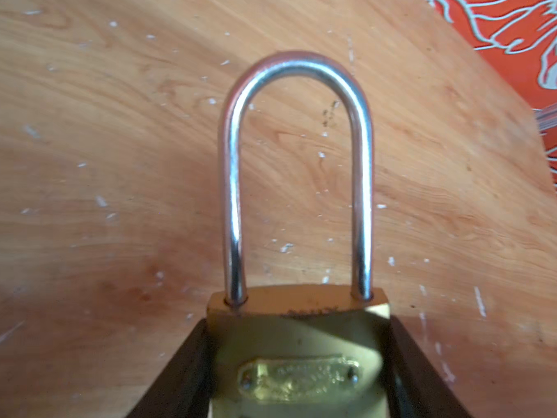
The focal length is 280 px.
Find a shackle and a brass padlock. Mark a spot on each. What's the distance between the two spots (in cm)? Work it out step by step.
Shackle: at (301, 63), depth ≈ 7.7 cm
Brass padlock: at (299, 339), depth ≈ 7.8 cm
Gap in the image plane ≈ 7.2 cm
Depth gap = 7.8 - 7.7 = 0.1 cm
Total distance = √(gap in the image plane² + depth gap²) = √(7.2² + 0.1²) = 7.2 cm
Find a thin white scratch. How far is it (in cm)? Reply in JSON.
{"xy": [3, 337], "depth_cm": 10.1}
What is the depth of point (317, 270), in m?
0.186
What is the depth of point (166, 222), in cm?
14.2
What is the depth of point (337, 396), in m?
0.081
